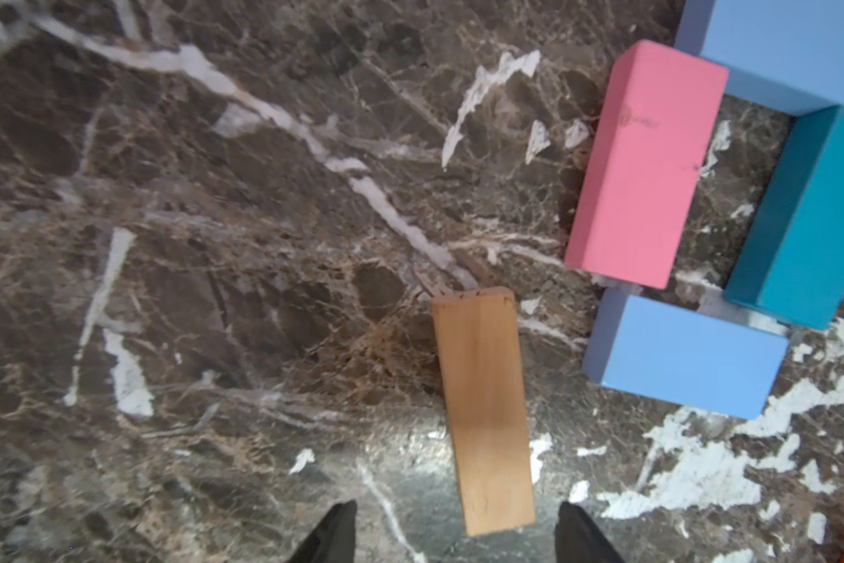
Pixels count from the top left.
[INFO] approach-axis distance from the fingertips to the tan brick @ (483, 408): 2.8 centimetres
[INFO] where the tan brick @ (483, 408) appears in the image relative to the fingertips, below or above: above
